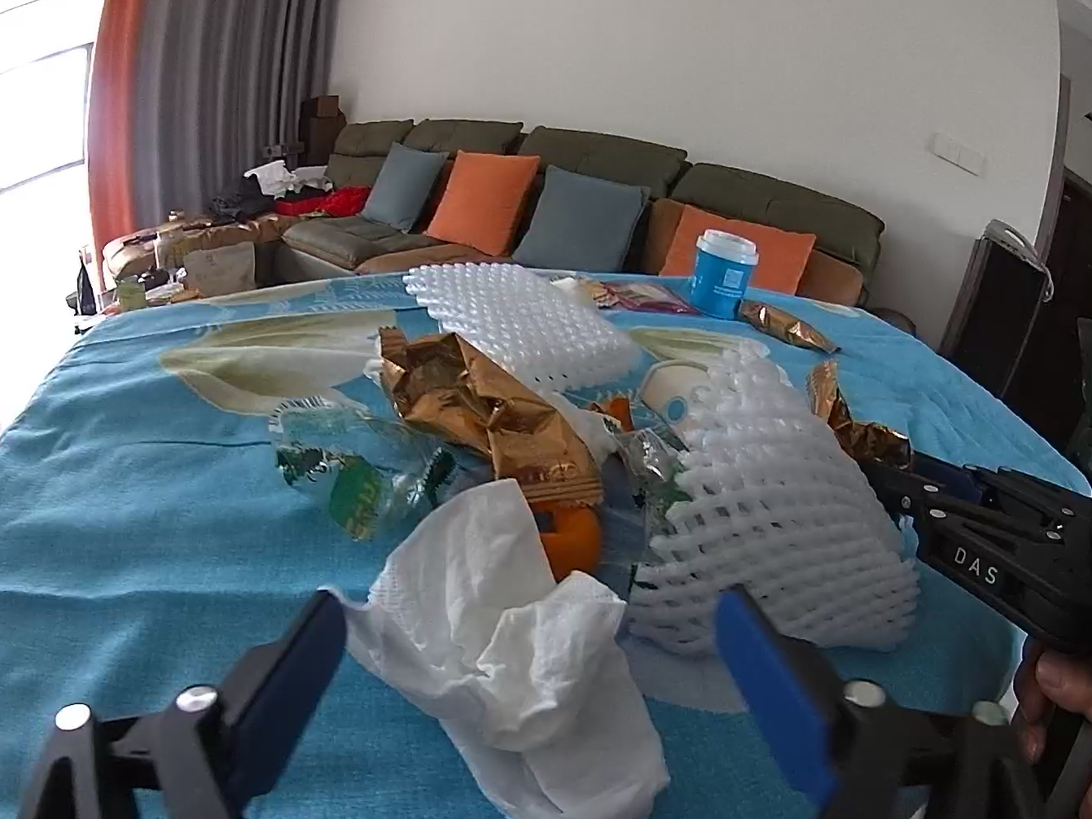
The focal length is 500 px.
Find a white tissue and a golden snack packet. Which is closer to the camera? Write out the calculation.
White tissue: pixel (468, 626), depth ≈ 11.7 cm
Golden snack packet: pixel (441, 383), depth ≈ 17.2 cm
Depths: 11.7 < 17.2
Closer: white tissue
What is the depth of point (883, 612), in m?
0.141
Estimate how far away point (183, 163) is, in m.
2.389
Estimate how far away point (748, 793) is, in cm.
10.5
